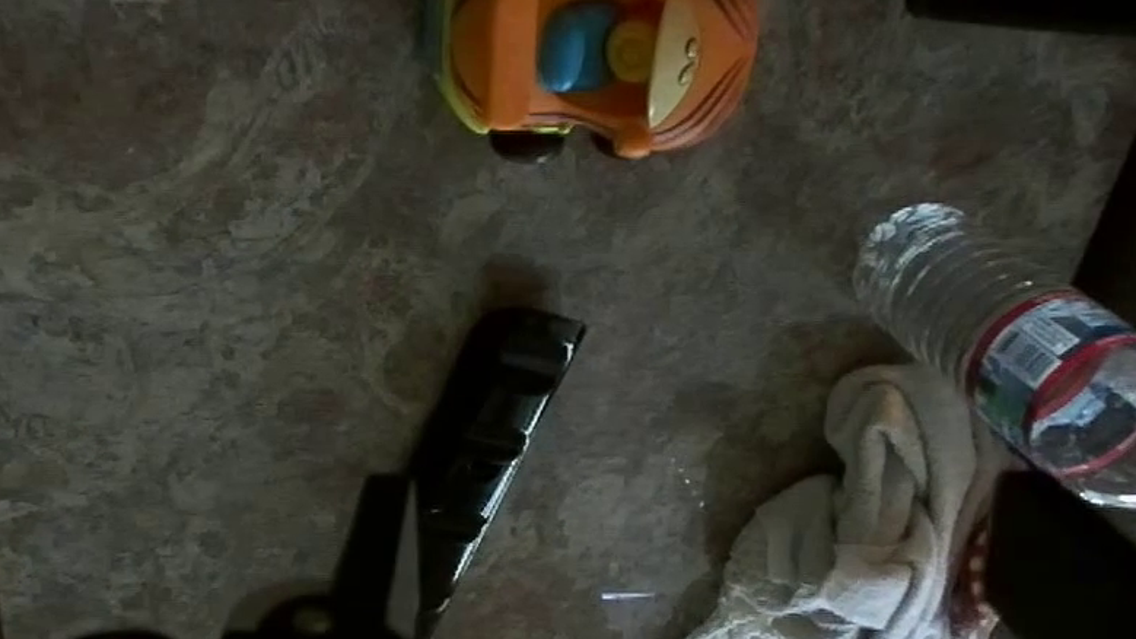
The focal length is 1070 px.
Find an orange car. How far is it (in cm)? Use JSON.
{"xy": [588, 28], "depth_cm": 36.5}
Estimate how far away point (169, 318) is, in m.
0.432
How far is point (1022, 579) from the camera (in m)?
0.149
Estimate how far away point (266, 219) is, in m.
0.421
